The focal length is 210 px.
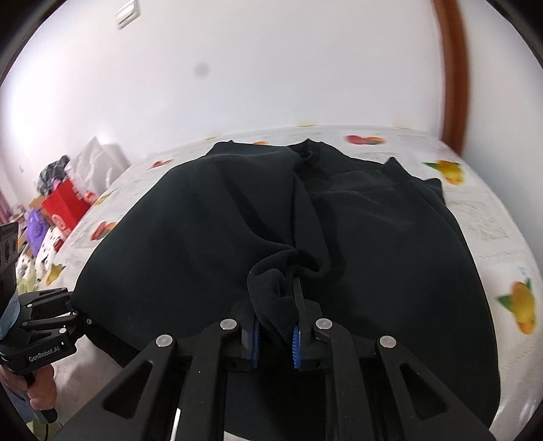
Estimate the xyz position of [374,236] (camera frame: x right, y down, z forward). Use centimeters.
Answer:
(8.3, 0.6, 16.3)

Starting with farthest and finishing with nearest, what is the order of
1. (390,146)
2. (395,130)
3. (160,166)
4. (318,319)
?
(160,166)
(395,130)
(390,146)
(318,319)

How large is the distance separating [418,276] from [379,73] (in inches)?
17.93

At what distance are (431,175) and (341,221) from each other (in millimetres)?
207

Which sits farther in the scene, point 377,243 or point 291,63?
point 291,63

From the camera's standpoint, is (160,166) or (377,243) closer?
(377,243)

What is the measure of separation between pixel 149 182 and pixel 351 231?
0.440m

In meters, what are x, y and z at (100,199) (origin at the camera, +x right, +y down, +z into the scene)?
(-0.497, -0.088, 0.442)

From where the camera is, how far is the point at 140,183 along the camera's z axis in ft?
1.394

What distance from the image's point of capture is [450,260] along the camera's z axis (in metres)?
0.126

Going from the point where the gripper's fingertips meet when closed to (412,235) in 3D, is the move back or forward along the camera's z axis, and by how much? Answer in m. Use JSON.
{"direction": "forward", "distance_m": 0.027}

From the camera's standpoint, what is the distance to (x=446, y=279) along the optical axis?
120 millimetres

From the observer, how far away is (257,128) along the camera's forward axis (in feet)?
1.571

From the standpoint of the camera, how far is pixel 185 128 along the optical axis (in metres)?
0.485

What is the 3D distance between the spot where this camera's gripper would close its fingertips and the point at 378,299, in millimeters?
73

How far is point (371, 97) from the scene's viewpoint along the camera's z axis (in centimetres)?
37.9

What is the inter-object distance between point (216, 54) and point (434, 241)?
53.5 centimetres

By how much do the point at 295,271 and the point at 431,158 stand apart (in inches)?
13.42

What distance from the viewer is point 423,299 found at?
120 millimetres

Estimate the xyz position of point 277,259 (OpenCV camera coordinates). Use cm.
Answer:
(0.1, 1.8, 13.2)

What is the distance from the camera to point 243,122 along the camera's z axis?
18.46 inches

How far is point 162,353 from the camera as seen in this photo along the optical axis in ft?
0.185

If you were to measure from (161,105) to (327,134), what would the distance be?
0.441m

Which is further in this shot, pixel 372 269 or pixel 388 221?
pixel 388 221

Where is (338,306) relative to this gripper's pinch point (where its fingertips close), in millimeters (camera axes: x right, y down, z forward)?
(42, 16, 3)

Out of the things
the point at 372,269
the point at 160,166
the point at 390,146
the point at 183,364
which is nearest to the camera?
the point at 183,364

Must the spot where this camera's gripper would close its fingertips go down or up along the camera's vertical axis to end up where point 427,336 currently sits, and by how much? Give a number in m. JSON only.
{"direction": "down", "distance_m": 0.036}
